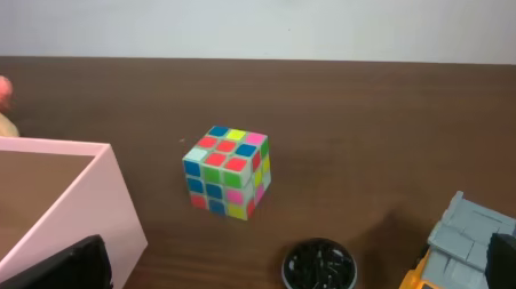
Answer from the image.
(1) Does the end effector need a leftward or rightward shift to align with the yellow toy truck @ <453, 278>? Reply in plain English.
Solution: Pretty sure it's right.
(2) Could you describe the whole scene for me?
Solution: A dark brown wooden tabletop stretches back to a plain pale wall, with a scrambled puzzle cube near the middle. A pale pink open box is partly visible on the left, and a shiny round black object and a grey and orange plastic item, possibly a toy vehicle, are towards the lower right. Black gripper tips poke in at the left and right edges, and a bit of something reddish and tan shows at the far left.
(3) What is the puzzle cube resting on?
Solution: A dark brown wooden surface
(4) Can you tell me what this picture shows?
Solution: A colourful puzzle cube sits on a dark wooden surface with a round black object, part of a pale pink box and a grey and orange object around it.
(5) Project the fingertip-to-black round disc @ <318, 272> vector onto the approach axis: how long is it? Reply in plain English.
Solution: Close to 11.6 centimetres.
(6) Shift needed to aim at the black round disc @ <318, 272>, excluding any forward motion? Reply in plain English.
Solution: 2.0 centimetres to the right and 12.9 centimetres down to line up with the black round disc @ <318, 272>.
